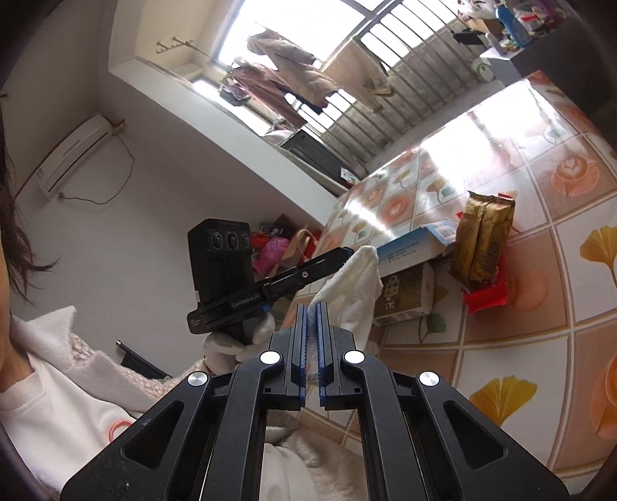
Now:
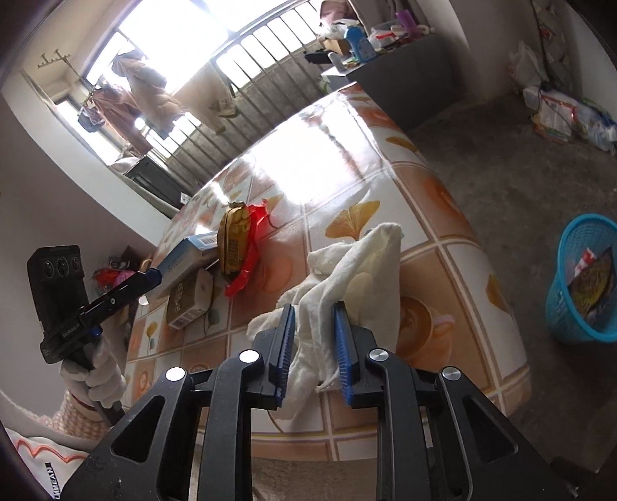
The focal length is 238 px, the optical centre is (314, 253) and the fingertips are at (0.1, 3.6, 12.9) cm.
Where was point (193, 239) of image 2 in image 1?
[433, 231]
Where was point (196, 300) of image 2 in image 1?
[422, 302]
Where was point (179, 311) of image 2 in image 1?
[392, 309]
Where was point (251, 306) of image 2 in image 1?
[493, 321]
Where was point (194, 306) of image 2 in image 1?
[419, 308]
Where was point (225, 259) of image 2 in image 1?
[472, 261]
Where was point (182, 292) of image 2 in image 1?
[398, 287]
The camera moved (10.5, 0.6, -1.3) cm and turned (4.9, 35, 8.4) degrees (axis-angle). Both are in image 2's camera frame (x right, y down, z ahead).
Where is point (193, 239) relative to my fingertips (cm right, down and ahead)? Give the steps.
Match in image 1: (433, 231)
Lens distortion: too large to triangulate
Estimated depth ≈ 23.2 cm
Right of the camera ≈ -13.0 cm
Down from the camera ≈ -1.5 cm
From the fingertips = (right, down, depth) - fingertips = (-13.0, -1.5, 23.2) - (0.1, 3.6, 12.9) = (-13.1, -5.1, 10.3) cm
Between the fingers? no
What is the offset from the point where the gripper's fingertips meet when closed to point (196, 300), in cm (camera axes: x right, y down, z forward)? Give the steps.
Match in image 1: (422, 302)
Lens distortion: too large to triangulate
Estimated depth ≈ 23.3 cm
Right of the camera ≈ -12.9 cm
Down from the camera ≈ 5.2 cm
From the fingertips = (right, down, depth) - fingertips = (-12.9, 5.2, 23.3) - (0.1, 3.6, 12.9) = (-13.0, 1.6, 10.4) cm
Between the fingers? no
